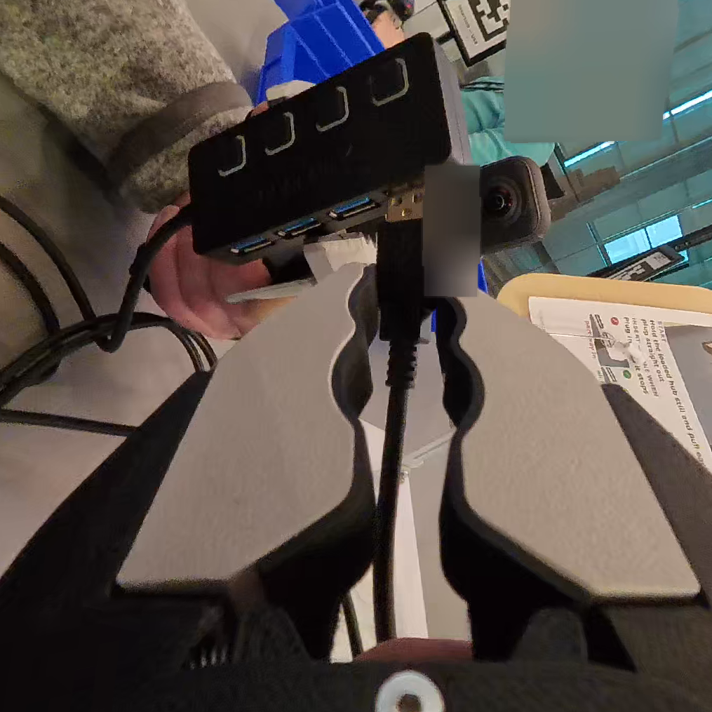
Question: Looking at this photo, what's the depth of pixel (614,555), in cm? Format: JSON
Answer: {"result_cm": 6.7}

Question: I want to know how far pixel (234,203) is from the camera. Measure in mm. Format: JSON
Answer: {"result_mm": 171}

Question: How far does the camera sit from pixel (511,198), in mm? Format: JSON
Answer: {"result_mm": 276}

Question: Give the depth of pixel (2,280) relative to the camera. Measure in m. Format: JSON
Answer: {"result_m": 0.271}

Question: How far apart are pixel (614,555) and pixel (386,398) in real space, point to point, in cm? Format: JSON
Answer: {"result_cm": 47.3}

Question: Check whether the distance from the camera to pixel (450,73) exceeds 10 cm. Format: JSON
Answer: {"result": true}

